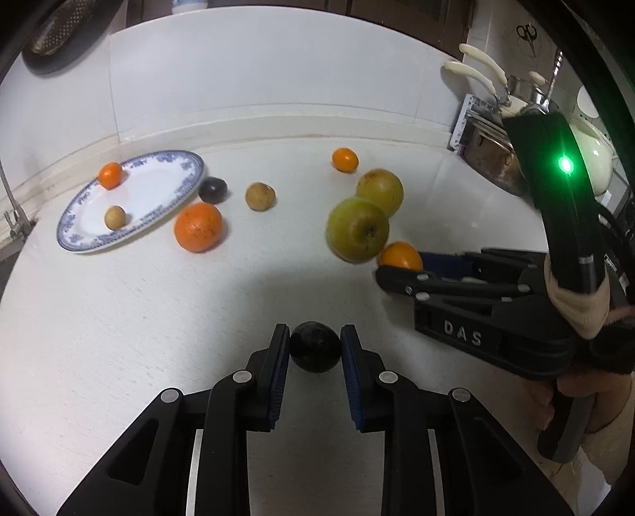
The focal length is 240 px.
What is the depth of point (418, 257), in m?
0.175
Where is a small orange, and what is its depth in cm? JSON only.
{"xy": [345, 160], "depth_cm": 29.4}
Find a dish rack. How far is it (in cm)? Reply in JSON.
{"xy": [484, 135], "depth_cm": 37.2}
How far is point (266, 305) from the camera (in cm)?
16.4
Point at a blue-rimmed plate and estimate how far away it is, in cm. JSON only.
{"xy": [159, 187], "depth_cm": 24.7}
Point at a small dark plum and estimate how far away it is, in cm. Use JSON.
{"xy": [316, 351], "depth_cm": 11.4}
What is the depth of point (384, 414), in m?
0.063
